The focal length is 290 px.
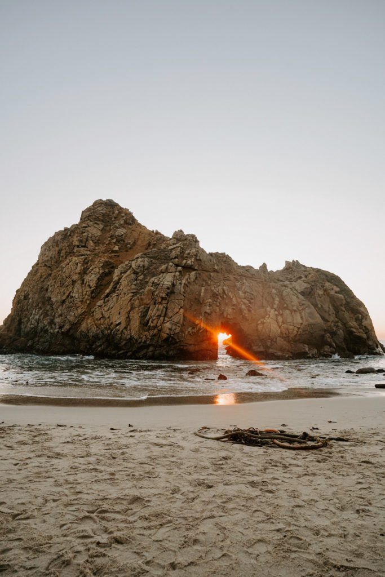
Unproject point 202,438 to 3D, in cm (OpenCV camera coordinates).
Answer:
(21, 308, 597)

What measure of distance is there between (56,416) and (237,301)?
28685mm

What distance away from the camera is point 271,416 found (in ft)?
27.4

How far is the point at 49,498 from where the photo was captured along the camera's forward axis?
3512 millimetres

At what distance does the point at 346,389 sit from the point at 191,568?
573 inches

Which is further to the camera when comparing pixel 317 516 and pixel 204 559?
pixel 317 516

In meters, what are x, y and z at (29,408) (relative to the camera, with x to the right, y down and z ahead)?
(-5.11, 3.74, 9.09)

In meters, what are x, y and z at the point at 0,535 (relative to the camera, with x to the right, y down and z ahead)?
(-1.89, 2.42, 2.85)

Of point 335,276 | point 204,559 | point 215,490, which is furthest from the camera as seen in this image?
point 335,276

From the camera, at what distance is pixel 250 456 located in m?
5.01

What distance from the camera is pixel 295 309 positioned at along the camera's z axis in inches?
1448

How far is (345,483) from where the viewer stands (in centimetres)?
400

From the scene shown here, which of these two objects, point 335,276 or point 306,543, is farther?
point 335,276

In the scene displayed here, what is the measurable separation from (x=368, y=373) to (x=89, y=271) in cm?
3233

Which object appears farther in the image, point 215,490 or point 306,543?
point 215,490

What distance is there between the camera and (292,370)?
75.6 ft

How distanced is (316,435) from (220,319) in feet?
89.2

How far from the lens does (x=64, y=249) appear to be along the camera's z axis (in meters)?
41.6

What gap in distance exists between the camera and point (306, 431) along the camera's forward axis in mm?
6523

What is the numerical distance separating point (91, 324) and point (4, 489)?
31333 millimetres

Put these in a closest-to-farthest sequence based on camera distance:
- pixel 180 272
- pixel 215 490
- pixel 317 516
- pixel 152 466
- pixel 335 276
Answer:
pixel 317 516 < pixel 215 490 < pixel 152 466 < pixel 180 272 < pixel 335 276

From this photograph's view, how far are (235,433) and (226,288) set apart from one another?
98.3ft

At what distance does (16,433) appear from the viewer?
6.20 meters
